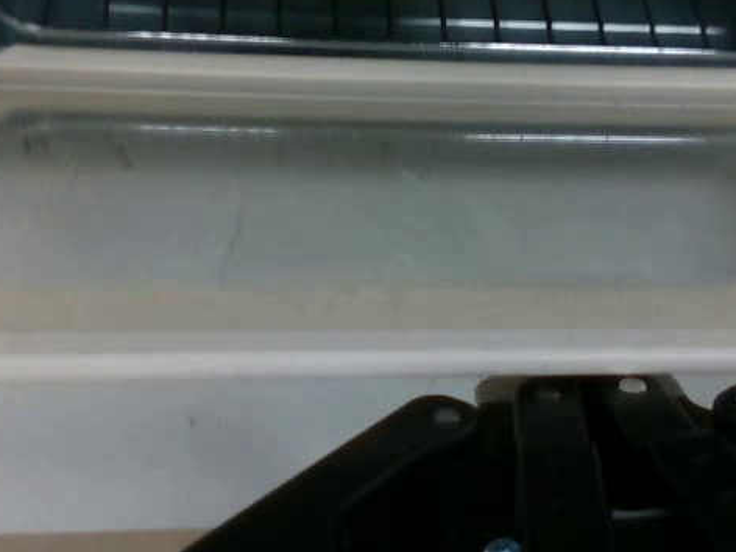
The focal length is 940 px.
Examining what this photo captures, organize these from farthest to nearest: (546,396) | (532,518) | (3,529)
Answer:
(3,529), (546,396), (532,518)

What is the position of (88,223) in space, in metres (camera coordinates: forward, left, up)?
(0.402, 0.117, 0.022)

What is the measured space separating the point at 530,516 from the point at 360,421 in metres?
0.266

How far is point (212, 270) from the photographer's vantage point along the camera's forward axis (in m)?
0.396

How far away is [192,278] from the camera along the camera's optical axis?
1.291ft

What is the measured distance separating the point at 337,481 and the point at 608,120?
336 millimetres

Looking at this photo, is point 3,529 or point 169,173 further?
point 169,173

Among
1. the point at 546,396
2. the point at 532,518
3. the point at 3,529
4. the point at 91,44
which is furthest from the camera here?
the point at 91,44

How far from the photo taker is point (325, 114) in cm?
41.3

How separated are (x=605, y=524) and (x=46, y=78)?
34.0cm

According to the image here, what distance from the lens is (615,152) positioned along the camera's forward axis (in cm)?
43.2

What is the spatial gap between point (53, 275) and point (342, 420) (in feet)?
0.452

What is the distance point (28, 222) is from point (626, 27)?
0.289 m

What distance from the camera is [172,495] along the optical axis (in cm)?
35.0

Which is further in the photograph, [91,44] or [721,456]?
[91,44]

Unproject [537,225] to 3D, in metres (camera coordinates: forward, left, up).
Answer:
(0.429, -0.078, 0.023)

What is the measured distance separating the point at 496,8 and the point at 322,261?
0.155 metres

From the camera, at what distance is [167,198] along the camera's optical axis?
0.406m

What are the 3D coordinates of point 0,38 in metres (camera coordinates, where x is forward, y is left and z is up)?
(0.385, 0.147, 0.096)

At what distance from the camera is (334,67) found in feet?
1.294

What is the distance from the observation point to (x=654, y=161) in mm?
434

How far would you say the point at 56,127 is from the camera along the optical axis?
40.5 centimetres
